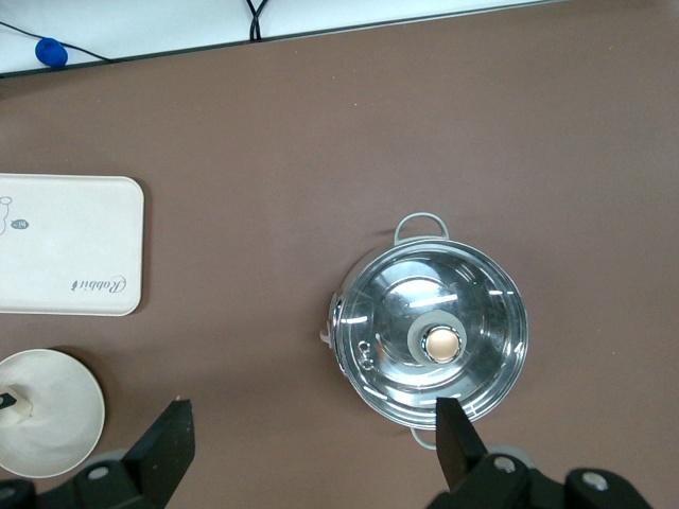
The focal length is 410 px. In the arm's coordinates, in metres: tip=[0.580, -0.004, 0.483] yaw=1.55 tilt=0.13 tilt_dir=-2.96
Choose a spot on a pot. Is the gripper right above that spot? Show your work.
Pot: at (428, 322)
Spot straight below the gripper: (339, 305)
Gap right in the picture: about 0.105 m
Gap up in the picture: about -0.016 m
Picture right, in the arm's axes = (cos(yaw), sin(yaw)) = (cos(1.55), sin(1.55)) = (0.021, 1.000)
Picture up, in the arm's axes = (-sin(yaw), cos(yaw)) = (-1.000, 0.021)
Move = gap right * picture right + gap up * picture up = 0.105 * (0.021, 1.000) + (-0.016) * (-1.000, 0.021) = (0.018, 0.105) m
New position = tip + move = (0.580, -0.004) + (0.018, 0.105) = (0.598, 0.101) m
Distance to move = sqrt(0.018^2 + 0.105^2) = 0.107 m
Lined up (within 0.02 m)? 0.107 >= 0.02, so no
